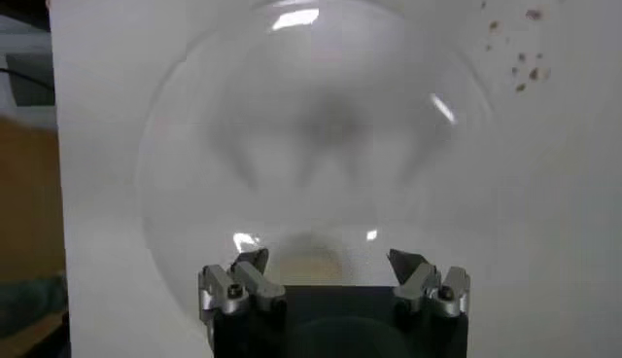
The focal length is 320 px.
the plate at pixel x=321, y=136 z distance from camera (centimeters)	29.5
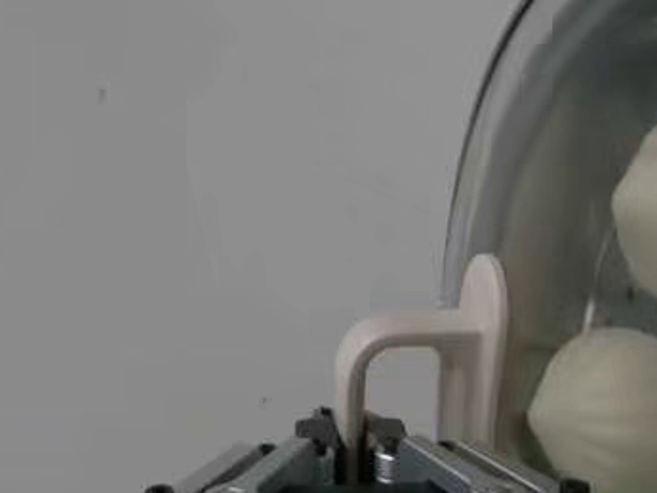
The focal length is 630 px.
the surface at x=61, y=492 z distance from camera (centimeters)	47.8
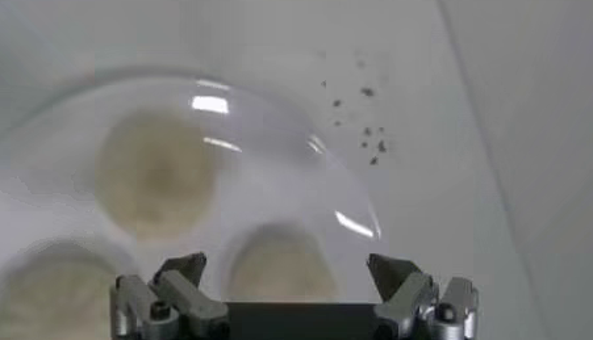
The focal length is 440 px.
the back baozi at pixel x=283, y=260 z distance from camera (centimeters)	33.7
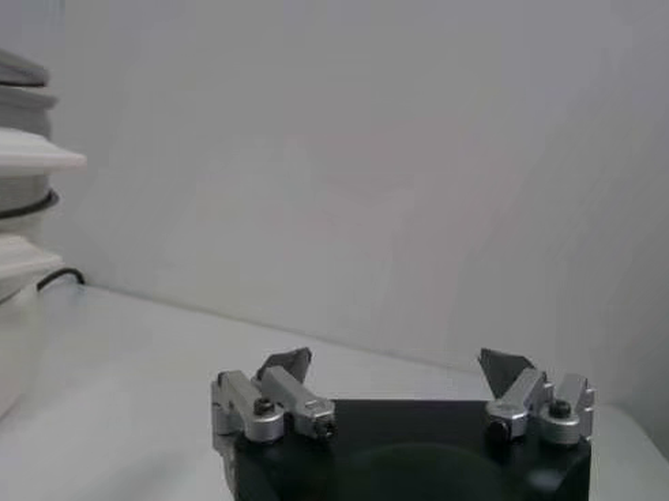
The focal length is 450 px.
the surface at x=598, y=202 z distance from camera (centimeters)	44.6
